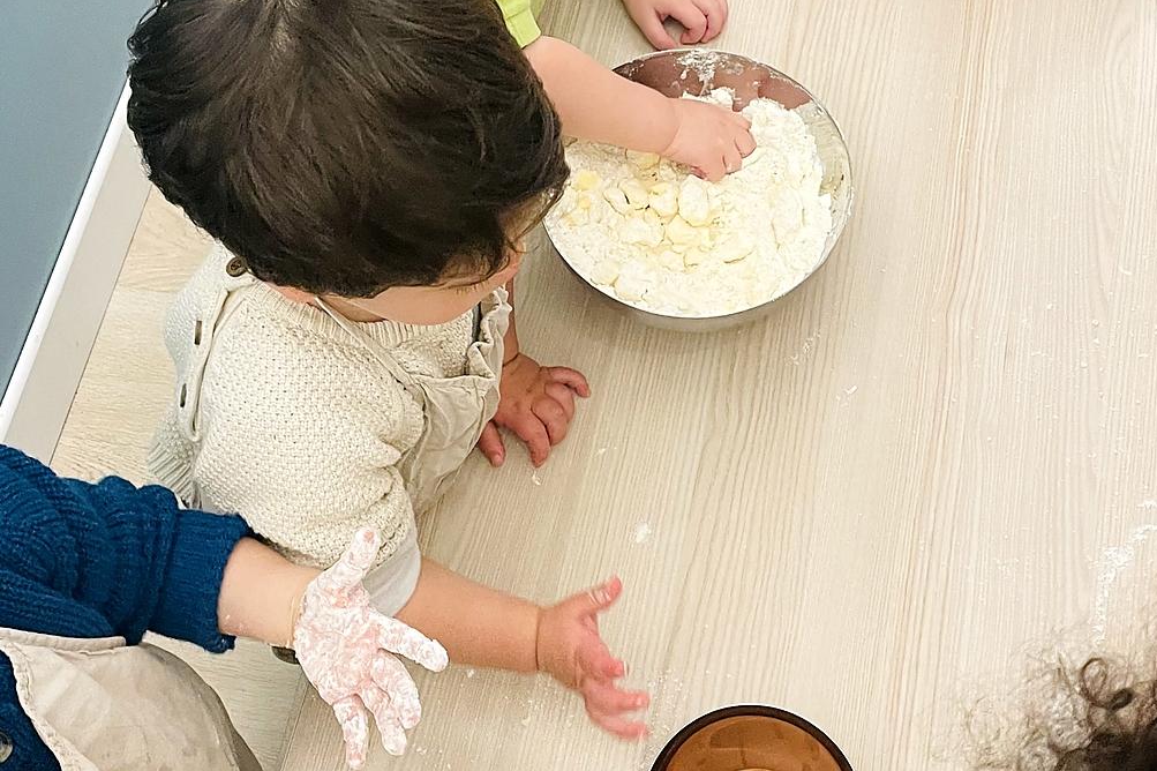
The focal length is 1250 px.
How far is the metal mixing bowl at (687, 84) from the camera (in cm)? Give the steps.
Opposite edges: (546, 221), (848, 219)
Real size ≈ 22.9 cm
Apparent size = √((848 − 546)² + (221 − 219)²) = 302 px
Depth = focal length × real size ÷ apparent size = 1250 × 22.9 ÷ 302 = 94.8 cm
